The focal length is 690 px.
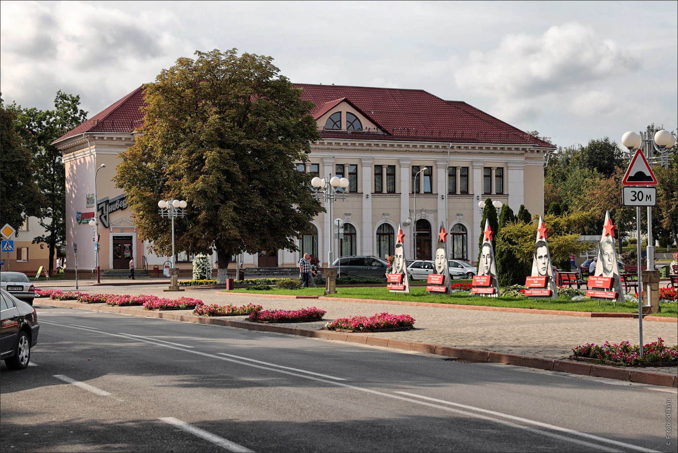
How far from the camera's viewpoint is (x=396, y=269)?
89.7ft

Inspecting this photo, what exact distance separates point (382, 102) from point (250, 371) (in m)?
52.4

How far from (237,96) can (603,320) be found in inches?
998

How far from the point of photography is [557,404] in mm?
8117

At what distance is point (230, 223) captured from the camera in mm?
35500

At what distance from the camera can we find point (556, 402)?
827 centimetres

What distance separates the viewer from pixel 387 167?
56562mm

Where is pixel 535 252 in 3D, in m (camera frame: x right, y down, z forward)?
(6.35, 0.84, 22.30)

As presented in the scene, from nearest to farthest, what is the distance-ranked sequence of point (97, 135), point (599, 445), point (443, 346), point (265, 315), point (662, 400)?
point (599, 445)
point (662, 400)
point (443, 346)
point (265, 315)
point (97, 135)

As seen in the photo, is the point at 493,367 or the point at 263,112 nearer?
the point at 493,367

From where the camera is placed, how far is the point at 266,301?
26969 mm

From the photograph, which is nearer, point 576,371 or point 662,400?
point 662,400

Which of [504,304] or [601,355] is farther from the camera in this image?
[504,304]

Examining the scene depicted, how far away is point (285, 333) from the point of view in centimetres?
1692

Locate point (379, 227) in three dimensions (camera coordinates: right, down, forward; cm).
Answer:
(337, 7, 5678)

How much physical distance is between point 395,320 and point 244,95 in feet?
79.2

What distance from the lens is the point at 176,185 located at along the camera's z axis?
37312mm

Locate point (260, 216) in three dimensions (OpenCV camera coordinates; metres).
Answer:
(-4.28, -0.55, 37.50)

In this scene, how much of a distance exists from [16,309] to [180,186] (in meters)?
26.4

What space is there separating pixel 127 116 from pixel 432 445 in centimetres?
5354

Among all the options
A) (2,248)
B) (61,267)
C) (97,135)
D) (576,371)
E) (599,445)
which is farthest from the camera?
(61,267)

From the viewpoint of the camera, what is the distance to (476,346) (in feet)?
42.6

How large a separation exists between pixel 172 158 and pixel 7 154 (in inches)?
917
